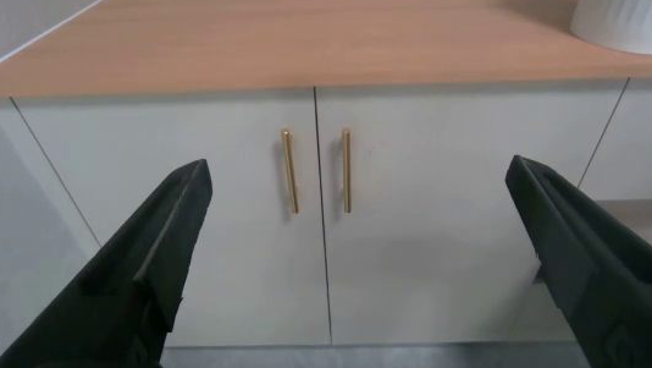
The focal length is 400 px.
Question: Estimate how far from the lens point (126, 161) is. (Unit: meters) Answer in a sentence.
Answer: Point (126, 161) lies at roughly 0.593 m from the camera.

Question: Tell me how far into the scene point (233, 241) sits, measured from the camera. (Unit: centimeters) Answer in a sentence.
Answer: Point (233, 241) is at a depth of 71.5 cm.

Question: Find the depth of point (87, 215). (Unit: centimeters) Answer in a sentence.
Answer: From the viewpoint of this photo, point (87, 215) is 66.7 cm away.

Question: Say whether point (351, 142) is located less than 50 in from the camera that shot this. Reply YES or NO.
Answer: YES

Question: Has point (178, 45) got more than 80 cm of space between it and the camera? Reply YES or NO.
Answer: NO

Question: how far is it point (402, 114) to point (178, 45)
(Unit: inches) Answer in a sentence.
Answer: The distance separating point (402, 114) and point (178, 45) is roughly 13.4 in.

